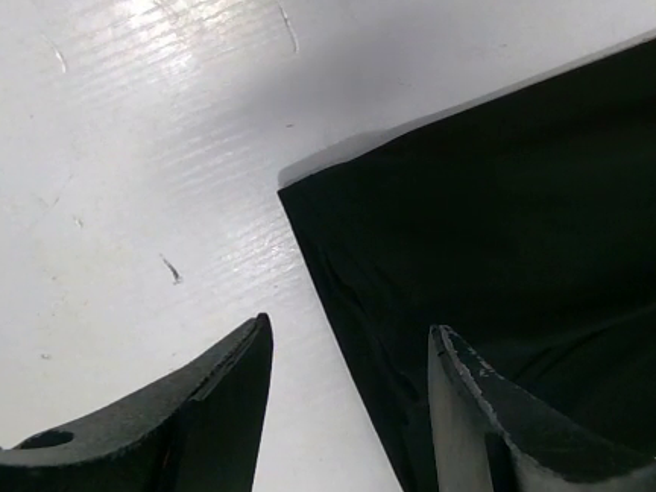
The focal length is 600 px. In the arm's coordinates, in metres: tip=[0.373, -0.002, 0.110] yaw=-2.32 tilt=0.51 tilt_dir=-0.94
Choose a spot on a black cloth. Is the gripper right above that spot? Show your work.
Black cloth: at (633, 227)
Where the gripper would land: (334, 218)
Offset right in the image ≈ 0.128 m
Offset up in the image ≈ -0.007 m
Image right, in the arm's axes = (cos(yaw), sin(yaw)) = (cos(-2.32), sin(-2.32)) = (-0.681, -0.732)
Image up, in the arm's axes = (-sin(yaw), cos(yaw)) = (0.732, -0.681)
Move = offset right × image right + offset up × image up = 0.128 × (-0.681, -0.732) + (-0.007) × (0.732, -0.681) = (-0.092, -0.089) m
New position = tip + move = (0.373, -0.002) + (-0.092, -0.089) = (0.281, -0.091) m
Distance to move = √((-0.092)² + (-0.089)²) = 0.128 m
Lined up (within 0.02 m)? 0.128 ≥ 0.02, so no
